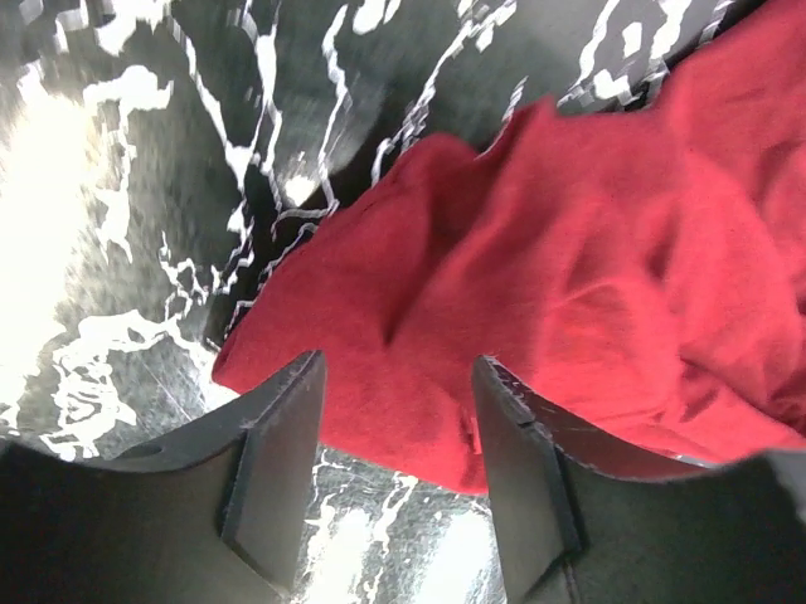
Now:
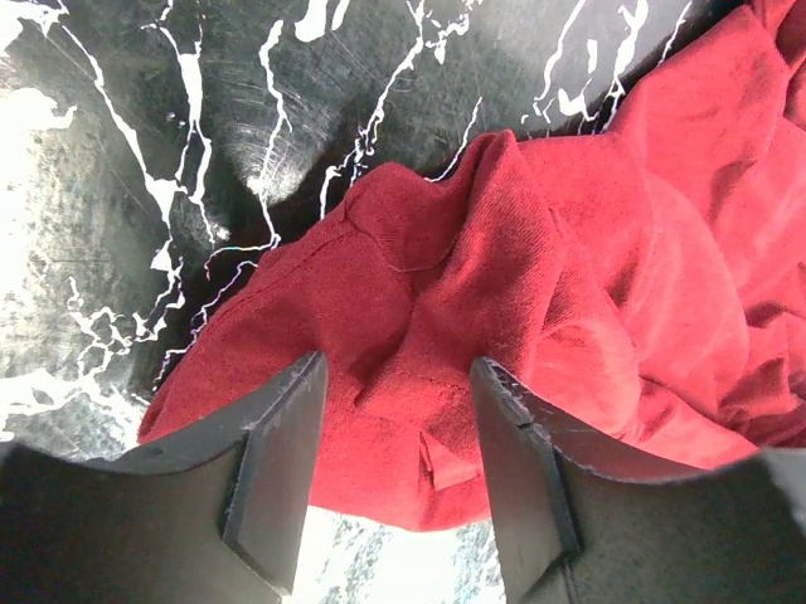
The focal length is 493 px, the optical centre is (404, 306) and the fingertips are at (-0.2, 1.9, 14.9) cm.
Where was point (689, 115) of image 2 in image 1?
[733, 95]
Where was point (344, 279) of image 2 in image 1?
[386, 242]
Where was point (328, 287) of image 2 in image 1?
[371, 249]
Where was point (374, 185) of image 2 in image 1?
[418, 155]
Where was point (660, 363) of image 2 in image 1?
[703, 346]
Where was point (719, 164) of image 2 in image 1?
[766, 143]
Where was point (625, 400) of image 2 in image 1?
[664, 373]
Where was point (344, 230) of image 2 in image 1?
[389, 197]
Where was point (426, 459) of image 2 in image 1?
[465, 419]
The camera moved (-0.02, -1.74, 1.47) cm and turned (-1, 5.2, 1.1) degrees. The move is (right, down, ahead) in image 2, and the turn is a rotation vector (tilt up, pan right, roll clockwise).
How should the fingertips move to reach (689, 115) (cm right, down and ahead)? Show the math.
In image 1: (733, 95)
Lens distortion: small
Without the rotation = (733, 95) rotated by (1, -5.2, -1.1) degrees = (670, 91)
Shift in y = 91 - 115 = -24 px
Pixels from centre = 91 - 306 = -215 px
Depth = (focal length * move down - pixels from centre * move ahead) / shift = (493 * (-1.74) - (-215) * 1.47) / (-24) = (-857.82 - (-316.05)) / (-24) = -541.77 / (-24) = 22.6 cm
Right of the camera: about 13.2 cm
Down from the camera: about -8.9 cm
From the fingertips = (right, down, depth) - fingertips = (13.2, -8.9, 22.6) - (-0.2, 1.9, 14.9) = (13.4, -10.8, 7.7) cm
Between the fingers? no
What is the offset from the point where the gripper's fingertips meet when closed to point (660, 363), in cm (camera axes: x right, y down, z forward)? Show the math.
In image 1: (703, 346)
Lens distortion: small
Without the rotation = (703, 346) rotated by (1, -5.2, -1.1) degrees = (645, 331)
Shift in y = 331 - 363 = -32 px
Pixels from centre = 331 - 306 = 25 px
Depth = (focal length * move down - pixels from centre * move ahead) / shift = (493 * (-1.74) - 25 * 1.47) / (-32) = (-857.82 - 36.75) / (-32) = -894.57 / (-32) = 28.0 cm
Right of the camera: about 14.7 cm
Down from the camera: about 3.2 cm
From the fingertips = (right, down, depth) - fingertips = (14.7, 3.2, 28.0) - (-0.2, 1.9, 14.9) = (14.9, 1.3, 13.1) cm
Between the fingers? no
